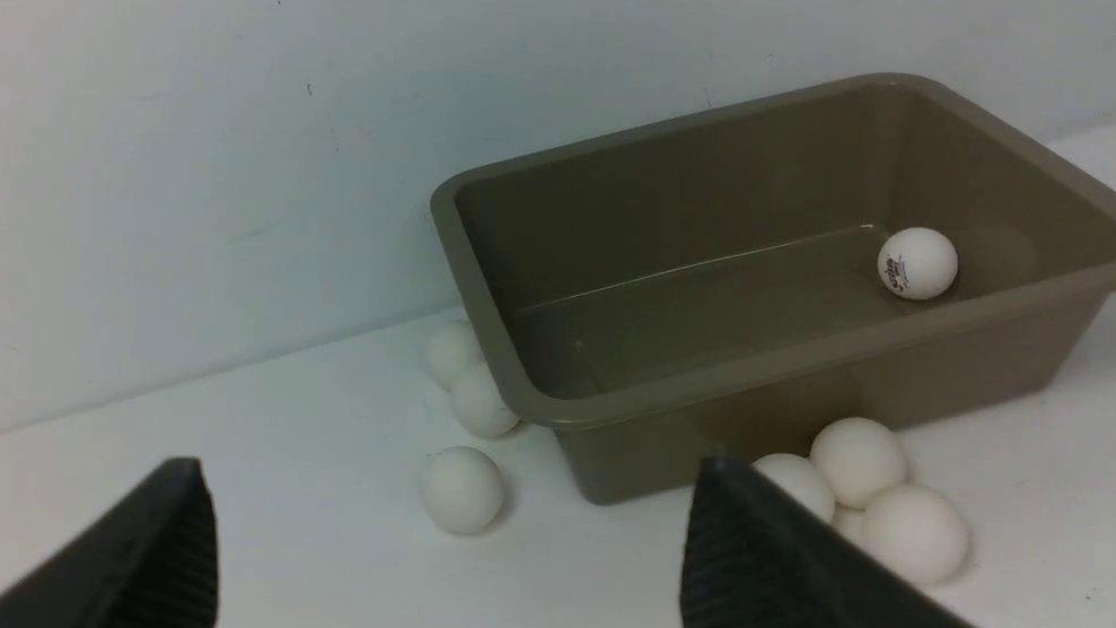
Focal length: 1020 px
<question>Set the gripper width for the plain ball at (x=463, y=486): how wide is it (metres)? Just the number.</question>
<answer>0.042</answer>
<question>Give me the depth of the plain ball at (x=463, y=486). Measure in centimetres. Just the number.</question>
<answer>50.6</answer>
